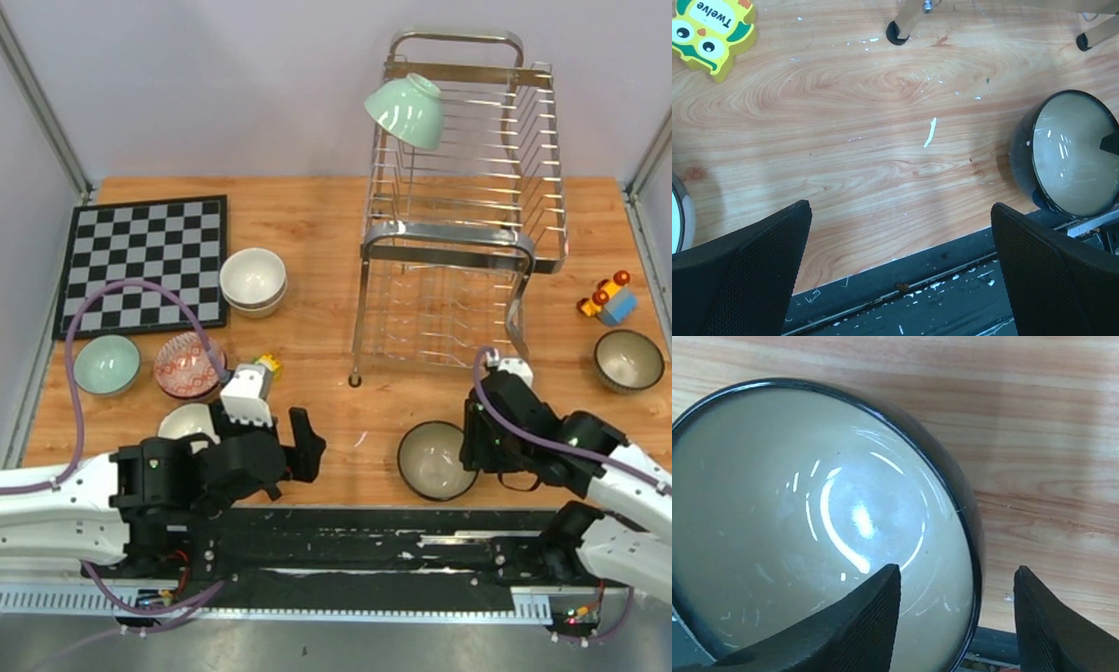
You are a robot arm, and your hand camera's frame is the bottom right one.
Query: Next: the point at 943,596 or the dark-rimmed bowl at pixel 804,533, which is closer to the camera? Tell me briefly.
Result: The point at 943,596, by the look of it.
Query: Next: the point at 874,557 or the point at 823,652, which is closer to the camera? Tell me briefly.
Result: The point at 823,652, by the look of it.
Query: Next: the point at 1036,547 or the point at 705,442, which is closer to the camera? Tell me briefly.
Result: The point at 705,442, by the look of it.
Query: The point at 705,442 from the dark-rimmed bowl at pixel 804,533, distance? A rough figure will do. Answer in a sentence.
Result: They're about 5 centimeters apart.
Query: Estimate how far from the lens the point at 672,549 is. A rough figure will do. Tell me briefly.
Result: 18 centimeters, roughly.
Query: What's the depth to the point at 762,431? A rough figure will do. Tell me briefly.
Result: About 17 centimeters.
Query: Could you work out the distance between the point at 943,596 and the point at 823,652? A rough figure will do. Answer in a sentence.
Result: It's about 9 centimeters.
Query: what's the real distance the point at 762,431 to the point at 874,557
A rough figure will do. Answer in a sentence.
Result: I get 6 centimeters.
